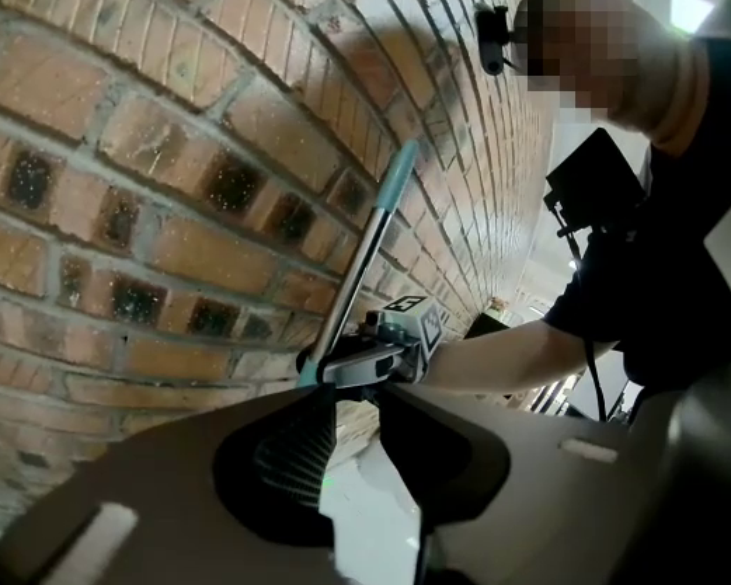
For this image, determine the depth of the pole at [365, 253]. Tell me briefly.
I'd say 19.1 cm.
From where this photo was taken, how far away is the point at [253, 183]? Tell me briefly.
15.1 cm.
What's the length of the vector from the point at [459, 169] to the pole at [365, 253]? Tell me briefly.
Around 32.3 cm, point to point.
Which one is more distant from the lens: the point at [291, 225] or the point at [459, 169]? Tell me briefly.
That's the point at [459, 169].
For this photo, is the point at [445, 90] or the point at [181, 291] closer to the camera? Tell me briefly.
The point at [181, 291], by the look of it.
